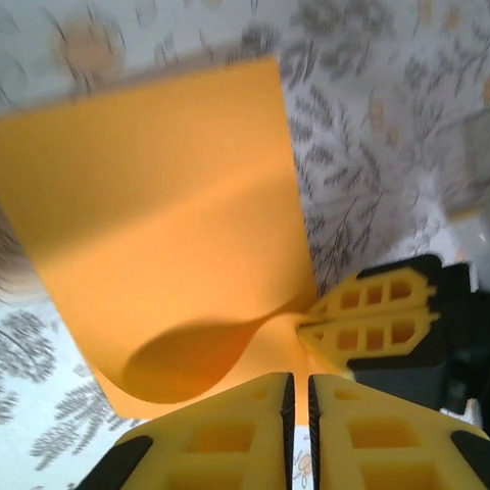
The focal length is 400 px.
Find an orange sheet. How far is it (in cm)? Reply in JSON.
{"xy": [149, 198], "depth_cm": 13.3}
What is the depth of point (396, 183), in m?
0.224
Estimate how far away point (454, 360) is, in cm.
14.1
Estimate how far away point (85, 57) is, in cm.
11.5
